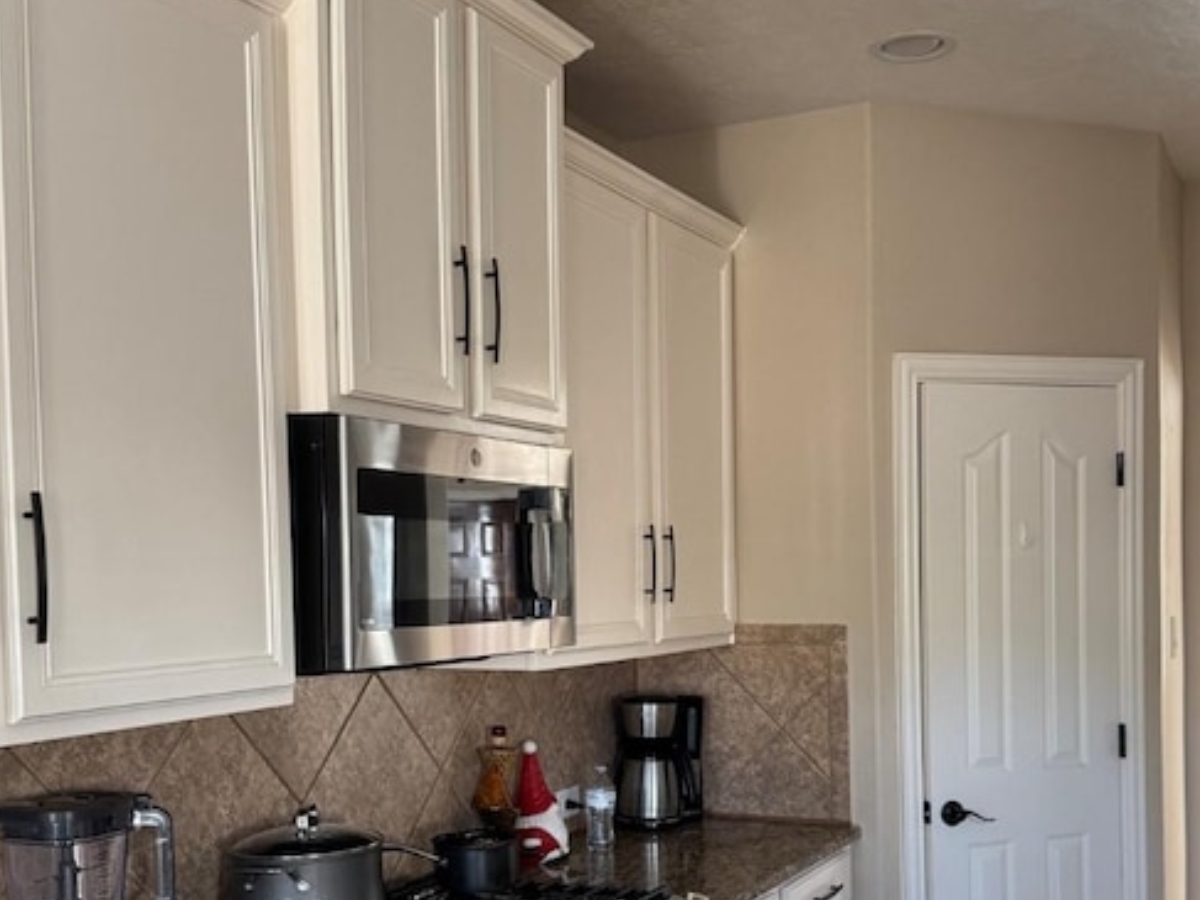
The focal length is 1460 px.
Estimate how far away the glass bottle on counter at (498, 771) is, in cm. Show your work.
Edge pixels: (498, 724), (493, 830)
Real size: about 23.6 cm
Apparent size = sqrt((498 - 493)^2 + (830 - 724)^2) = 106 px
Distance = focal length * real size / apparent size = 1460 * 23.6 / 106 = 325.1 cm
